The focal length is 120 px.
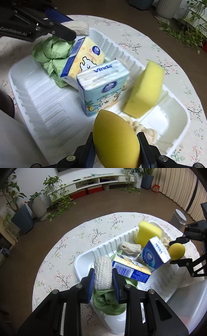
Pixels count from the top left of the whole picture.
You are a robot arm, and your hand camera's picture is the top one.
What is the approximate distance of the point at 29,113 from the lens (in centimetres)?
14.6

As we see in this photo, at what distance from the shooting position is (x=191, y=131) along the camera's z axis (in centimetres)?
16.6

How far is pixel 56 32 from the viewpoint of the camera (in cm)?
15.2

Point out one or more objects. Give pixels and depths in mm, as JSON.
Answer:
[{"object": "green cloth", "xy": [50, 52], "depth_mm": 171}, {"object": "yellow foam sponge", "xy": [145, 89], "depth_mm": 131}, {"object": "tray", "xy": [40, 103], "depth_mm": 178}, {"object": "yellow egg-shaped sponge", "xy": [116, 143], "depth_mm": 84}]

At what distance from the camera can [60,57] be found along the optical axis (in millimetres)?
178

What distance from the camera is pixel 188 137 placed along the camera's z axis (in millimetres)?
160

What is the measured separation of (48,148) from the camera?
0.401ft

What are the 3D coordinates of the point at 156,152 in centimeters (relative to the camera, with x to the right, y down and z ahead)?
(3.8, 4.9, 7.3)

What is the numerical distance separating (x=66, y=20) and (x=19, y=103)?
14.7 centimetres

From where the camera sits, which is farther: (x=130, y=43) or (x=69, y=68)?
(x=130, y=43)

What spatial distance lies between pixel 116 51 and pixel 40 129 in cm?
18.0

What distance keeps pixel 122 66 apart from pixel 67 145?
12.4cm

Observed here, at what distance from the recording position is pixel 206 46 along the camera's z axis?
1124 mm

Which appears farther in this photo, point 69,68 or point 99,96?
point 69,68

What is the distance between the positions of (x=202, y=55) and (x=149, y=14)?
920mm

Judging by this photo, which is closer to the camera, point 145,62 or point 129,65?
point 129,65

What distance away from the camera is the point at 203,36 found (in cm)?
99.2

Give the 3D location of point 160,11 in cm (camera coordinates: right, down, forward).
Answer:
(70.2, -100.0, 128.8)
